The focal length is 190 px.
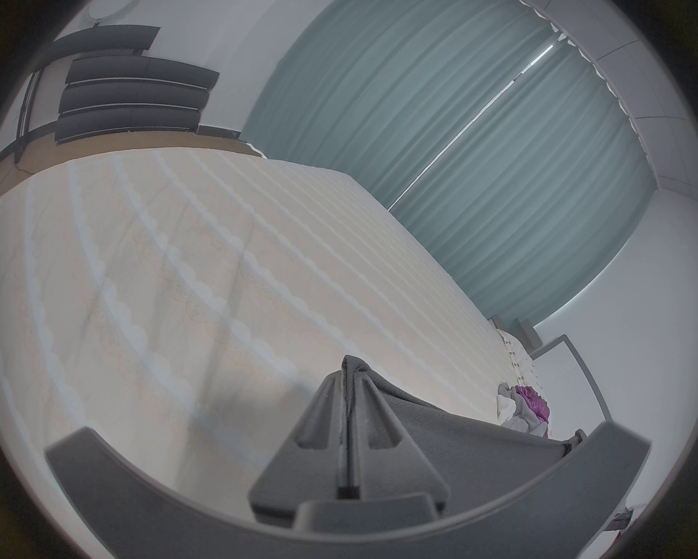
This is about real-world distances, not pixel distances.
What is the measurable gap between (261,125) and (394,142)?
124.6 cm

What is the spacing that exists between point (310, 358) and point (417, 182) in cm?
137.4

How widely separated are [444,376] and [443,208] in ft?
4.004

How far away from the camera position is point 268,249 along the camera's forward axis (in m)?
0.254

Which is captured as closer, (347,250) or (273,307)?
(273,307)

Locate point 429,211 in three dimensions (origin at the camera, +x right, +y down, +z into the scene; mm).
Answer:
(579, -487, 1254)

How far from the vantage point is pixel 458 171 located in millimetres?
1071

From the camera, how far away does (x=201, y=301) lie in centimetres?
15.2

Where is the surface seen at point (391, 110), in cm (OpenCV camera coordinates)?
(30.1, -118.7, 103.7)

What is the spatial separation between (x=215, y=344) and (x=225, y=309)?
0.126ft

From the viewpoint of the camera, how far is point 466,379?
0.391 meters

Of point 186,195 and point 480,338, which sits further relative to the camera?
point 480,338

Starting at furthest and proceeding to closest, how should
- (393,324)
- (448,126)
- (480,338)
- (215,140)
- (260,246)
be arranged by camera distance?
(215,140) → (448,126) → (480,338) → (393,324) → (260,246)

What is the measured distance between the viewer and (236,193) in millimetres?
284

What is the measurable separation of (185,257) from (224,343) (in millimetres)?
104

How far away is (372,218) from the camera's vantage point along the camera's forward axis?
2.349ft

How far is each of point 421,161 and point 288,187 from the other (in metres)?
1.125

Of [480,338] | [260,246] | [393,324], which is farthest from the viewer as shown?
[480,338]

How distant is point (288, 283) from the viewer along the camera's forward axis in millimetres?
239

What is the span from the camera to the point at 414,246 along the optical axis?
0.900m

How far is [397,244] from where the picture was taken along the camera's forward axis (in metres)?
0.702

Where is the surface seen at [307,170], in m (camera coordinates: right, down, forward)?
(-0.151, -0.404, 0.633)

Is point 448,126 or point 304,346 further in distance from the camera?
point 448,126
